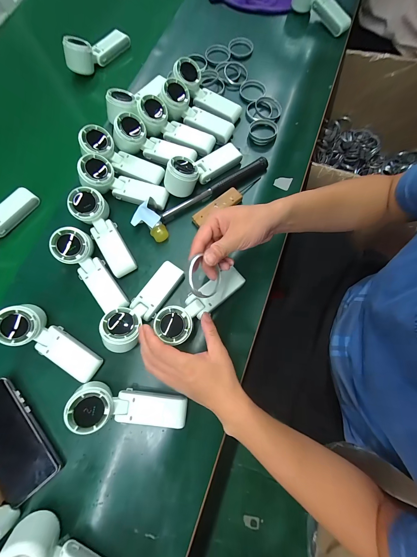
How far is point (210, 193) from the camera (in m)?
0.42
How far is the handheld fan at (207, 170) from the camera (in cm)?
44.5
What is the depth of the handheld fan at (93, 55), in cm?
53.4
